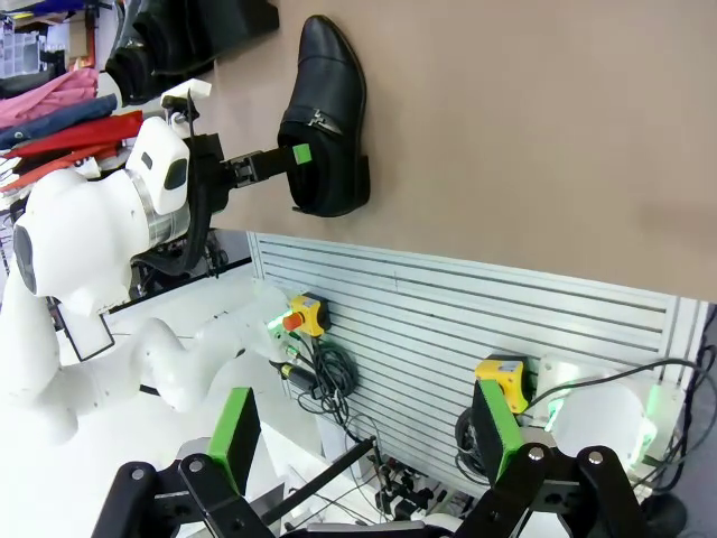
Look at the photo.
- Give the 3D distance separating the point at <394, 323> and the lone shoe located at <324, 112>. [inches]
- The real-world distance between the point at <394, 323> and the lone shoe located at <324, 112> is approximately 18.3 in.
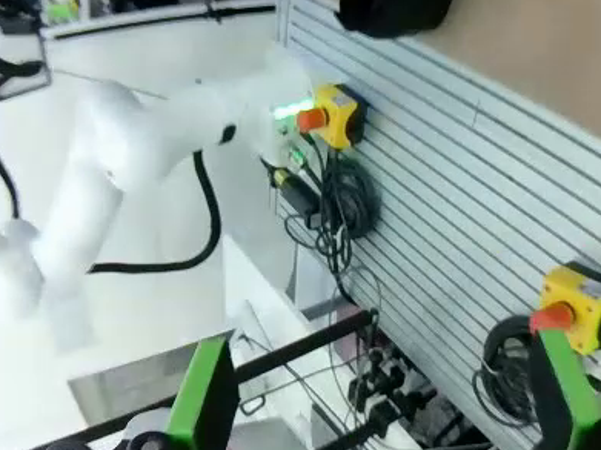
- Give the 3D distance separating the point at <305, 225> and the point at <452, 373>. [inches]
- The real-world distance between the point at <305, 225> and the point at <452, 373> is approximately 15.8 in.
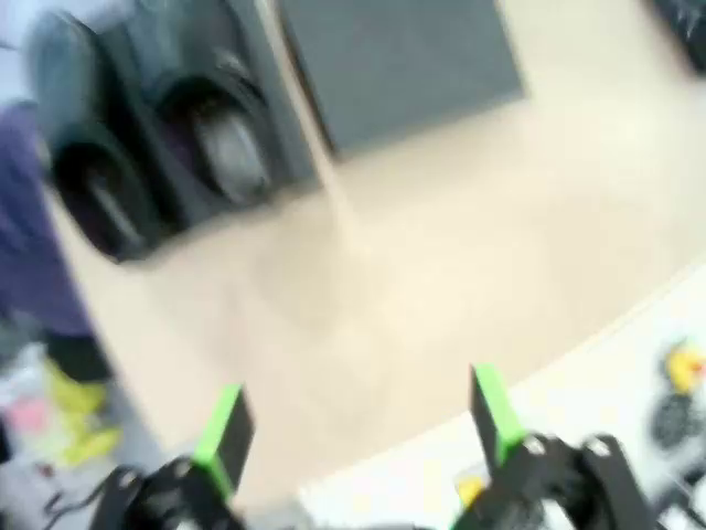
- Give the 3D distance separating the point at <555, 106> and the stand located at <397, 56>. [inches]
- The real-world distance between the point at <555, 106> and the stand located at <397, 56> is approximately 9.1 in.
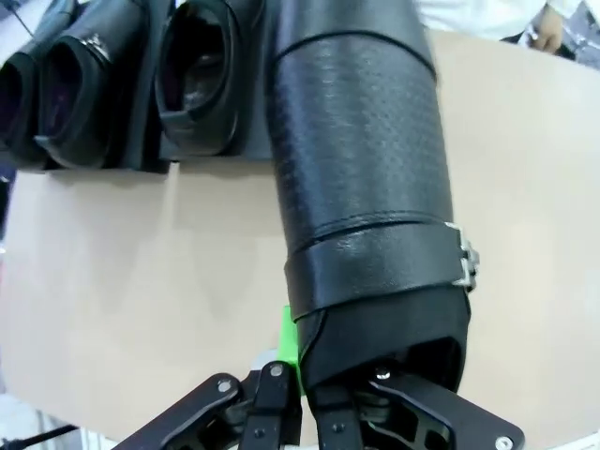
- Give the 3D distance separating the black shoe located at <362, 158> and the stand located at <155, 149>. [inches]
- The real-world distance between the black shoe located at <362, 158> and the stand located at <155, 149> is approximately 12.7 in.
